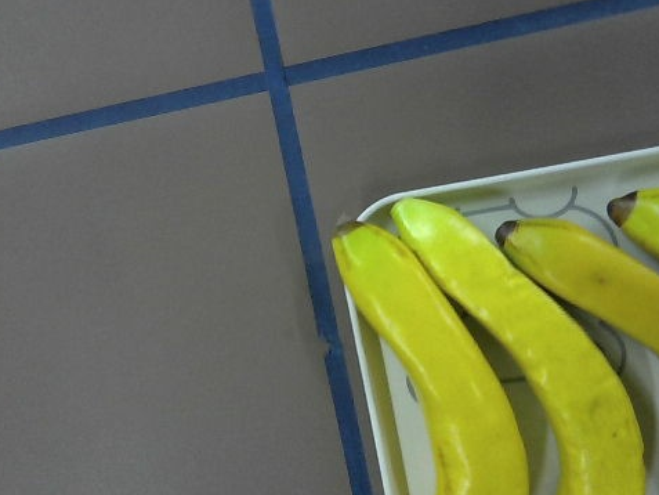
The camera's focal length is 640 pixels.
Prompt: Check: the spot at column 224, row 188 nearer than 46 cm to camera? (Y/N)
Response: Y

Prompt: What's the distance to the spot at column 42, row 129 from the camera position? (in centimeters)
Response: 32.3 cm

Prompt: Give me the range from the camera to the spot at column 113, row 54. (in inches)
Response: 12.6 in

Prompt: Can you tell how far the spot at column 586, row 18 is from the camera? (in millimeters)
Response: 307 mm

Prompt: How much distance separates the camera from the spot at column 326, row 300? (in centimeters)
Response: 32.0 cm

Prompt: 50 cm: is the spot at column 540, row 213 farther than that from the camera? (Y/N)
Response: N

